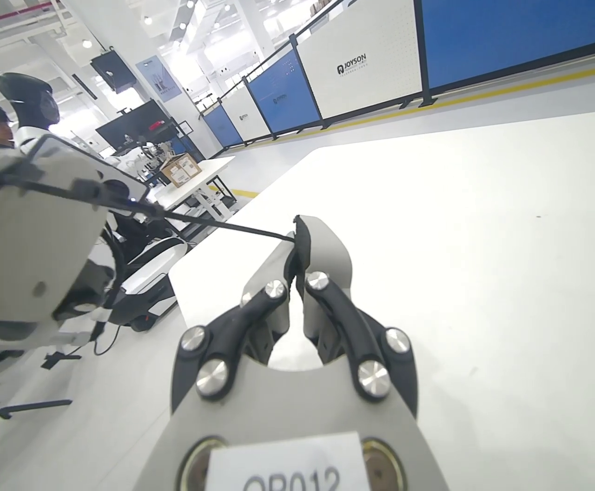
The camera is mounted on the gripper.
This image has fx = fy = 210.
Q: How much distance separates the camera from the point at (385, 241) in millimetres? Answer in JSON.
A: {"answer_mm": 289}
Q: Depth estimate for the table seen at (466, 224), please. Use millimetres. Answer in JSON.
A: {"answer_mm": 250}
